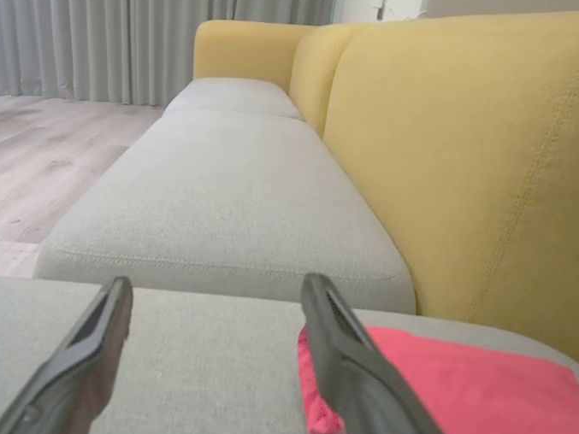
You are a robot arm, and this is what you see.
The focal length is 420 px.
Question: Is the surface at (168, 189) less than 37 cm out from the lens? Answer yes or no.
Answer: no

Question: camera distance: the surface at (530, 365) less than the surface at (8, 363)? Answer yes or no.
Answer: no

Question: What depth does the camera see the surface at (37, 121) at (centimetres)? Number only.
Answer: 259.2

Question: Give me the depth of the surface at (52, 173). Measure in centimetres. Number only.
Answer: 174.6

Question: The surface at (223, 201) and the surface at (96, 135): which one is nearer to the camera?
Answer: surface at (223, 201)

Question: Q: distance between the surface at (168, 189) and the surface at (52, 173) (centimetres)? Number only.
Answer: 134.4

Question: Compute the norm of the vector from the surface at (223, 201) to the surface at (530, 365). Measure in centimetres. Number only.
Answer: 47.7

